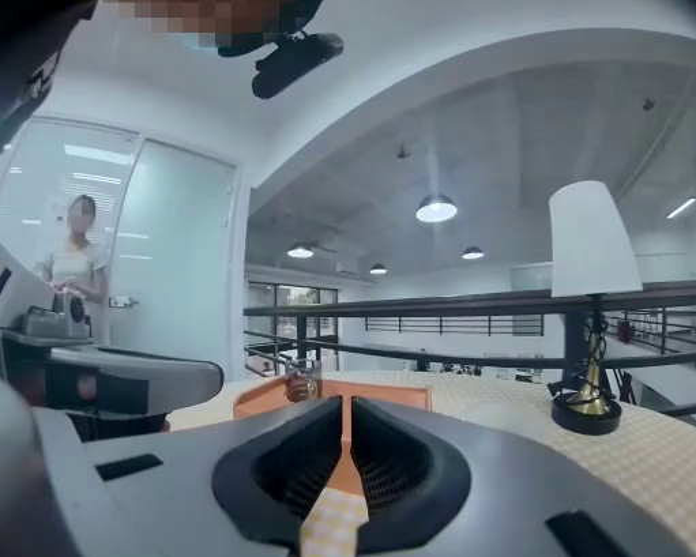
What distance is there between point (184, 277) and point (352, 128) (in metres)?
1.551

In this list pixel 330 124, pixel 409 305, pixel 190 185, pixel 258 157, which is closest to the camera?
pixel 409 305

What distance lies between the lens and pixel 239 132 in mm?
1705

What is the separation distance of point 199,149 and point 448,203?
2.521 m

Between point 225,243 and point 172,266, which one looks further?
point 225,243

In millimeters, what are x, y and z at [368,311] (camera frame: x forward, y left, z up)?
(876, -88, -140)

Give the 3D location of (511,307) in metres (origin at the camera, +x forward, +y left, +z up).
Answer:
(0.529, -0.499, -0.076)

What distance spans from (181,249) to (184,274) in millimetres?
186

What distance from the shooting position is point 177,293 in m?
1.264

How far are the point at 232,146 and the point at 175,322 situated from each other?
160.9cm

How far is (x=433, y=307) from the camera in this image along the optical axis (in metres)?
0.681

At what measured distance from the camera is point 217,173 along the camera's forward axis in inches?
61.52

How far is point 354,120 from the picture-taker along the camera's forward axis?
1.142 metres

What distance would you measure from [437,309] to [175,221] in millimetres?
1814

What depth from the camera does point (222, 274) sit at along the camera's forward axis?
5.012 ft

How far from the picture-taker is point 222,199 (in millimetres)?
1590

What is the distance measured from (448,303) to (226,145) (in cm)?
219.0

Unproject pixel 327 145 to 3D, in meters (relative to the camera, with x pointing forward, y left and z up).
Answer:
(1.346, 0.144, 0.942)

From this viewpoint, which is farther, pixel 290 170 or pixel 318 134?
pixel 290 170

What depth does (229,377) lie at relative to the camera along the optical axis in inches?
55.84

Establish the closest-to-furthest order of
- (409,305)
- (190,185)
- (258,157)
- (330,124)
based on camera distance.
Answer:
1. (409,305)
2. (330,124)
3. (190,185)
4. (258,157)

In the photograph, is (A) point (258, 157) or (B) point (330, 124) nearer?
(B) point (330, 124)

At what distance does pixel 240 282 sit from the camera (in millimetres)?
1588
